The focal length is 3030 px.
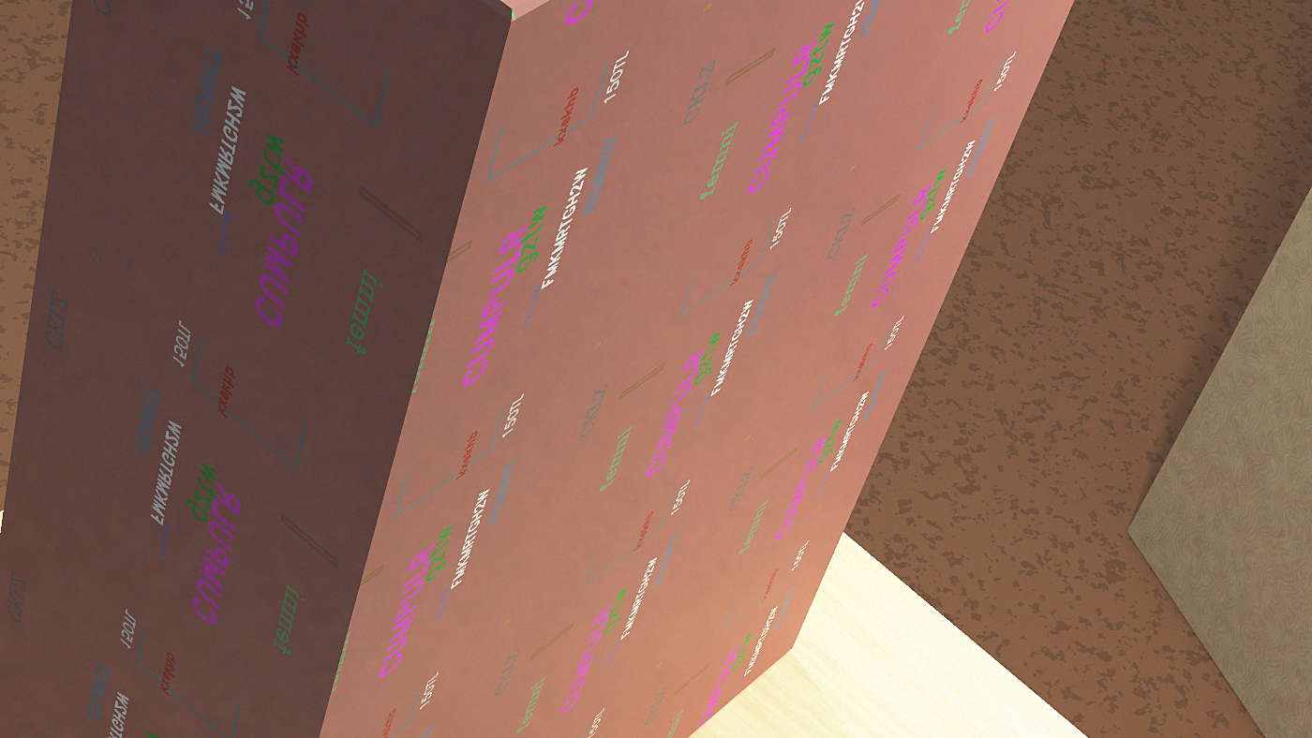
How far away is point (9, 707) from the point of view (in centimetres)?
44.9

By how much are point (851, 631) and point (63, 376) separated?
22.2 centimetres

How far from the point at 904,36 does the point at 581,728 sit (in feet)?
0.460

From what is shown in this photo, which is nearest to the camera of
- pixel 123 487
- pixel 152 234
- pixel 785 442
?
pixel 152 234

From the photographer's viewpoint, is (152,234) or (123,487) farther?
(123,487)

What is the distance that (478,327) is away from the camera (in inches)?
14.01

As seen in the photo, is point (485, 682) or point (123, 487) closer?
point (123, 487)

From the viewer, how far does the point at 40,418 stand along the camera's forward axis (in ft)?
1.333

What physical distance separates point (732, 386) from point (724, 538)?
0.172 ft

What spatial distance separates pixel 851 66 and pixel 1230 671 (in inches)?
88.52

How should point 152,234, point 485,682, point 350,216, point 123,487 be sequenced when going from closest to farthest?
point 350,216 → point 152,234 → point 123,487 → point 485,682

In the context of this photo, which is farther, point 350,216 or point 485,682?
point 485,682

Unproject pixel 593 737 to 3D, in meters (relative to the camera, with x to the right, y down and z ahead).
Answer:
(-0.010, 0.061, 0.503)

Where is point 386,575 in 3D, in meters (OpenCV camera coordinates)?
(-0.034, 0.026, 0.382)

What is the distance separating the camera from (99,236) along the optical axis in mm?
378

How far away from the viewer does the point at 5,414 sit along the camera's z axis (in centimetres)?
247.0

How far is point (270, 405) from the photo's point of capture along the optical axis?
0.371 m

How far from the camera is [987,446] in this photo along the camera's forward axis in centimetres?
272.2

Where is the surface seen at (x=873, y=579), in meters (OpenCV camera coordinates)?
(0.043, 0.041, 0.591)

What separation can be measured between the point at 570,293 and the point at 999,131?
123 millimetres

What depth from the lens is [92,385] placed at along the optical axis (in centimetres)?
39.5

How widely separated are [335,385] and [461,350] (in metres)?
0.016

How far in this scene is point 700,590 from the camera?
499 millimetres
